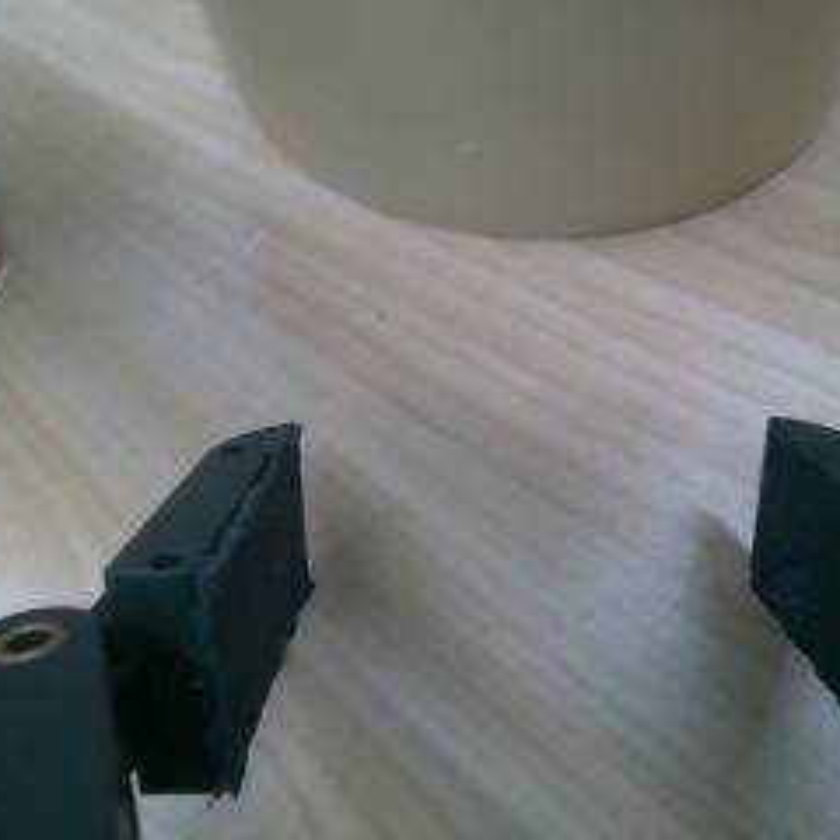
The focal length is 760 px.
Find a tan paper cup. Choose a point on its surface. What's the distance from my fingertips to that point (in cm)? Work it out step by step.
Where the fingertips would meet: at (527, 463), depth ≈ 11.2 cm
Tan paper cup: at (523, 117), depth ≈ 11.5 cm
Forward = object depth - fingertip depth = 11.5 - 11.2 = 0.3 cm
Right of the fingertips ≈ 0.0 cm
Down from the fingertips ≈ -5.2 cm
Straight-line distance = √(forward² + right² + down²) = √(0.3² + 0.0² + (-5.2)²) = 5.2 cm
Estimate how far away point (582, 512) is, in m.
0.112
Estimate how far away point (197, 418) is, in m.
0.120
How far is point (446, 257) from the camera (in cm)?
13.6
